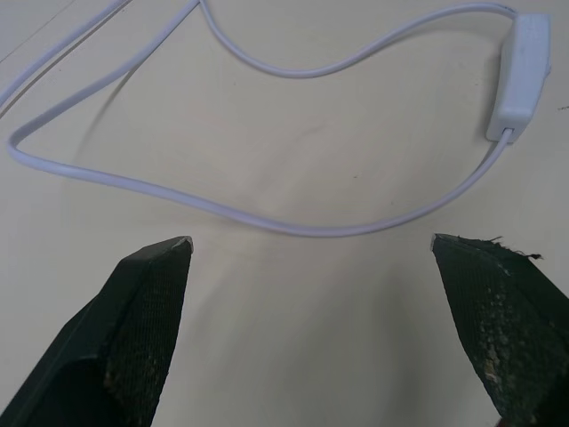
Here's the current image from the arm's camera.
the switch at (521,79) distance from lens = 0.15 metres
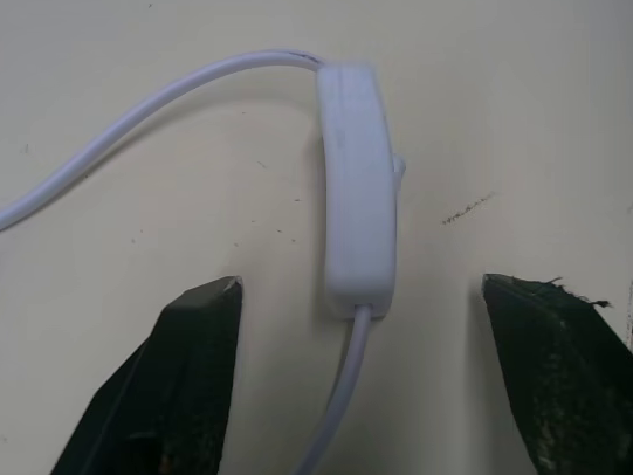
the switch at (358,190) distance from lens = 0.09 metres
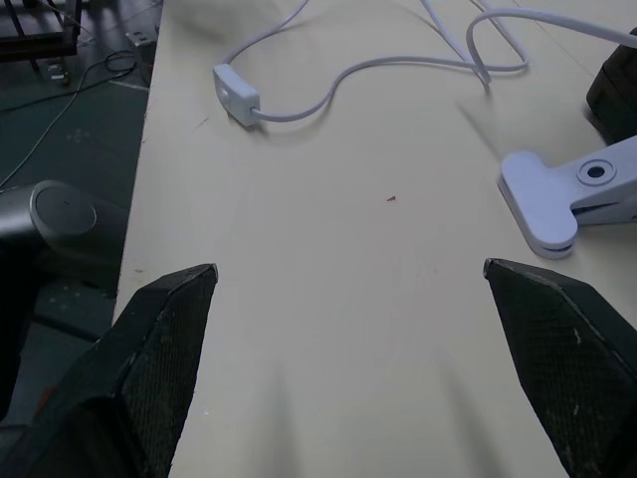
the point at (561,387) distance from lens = 0.07 metres
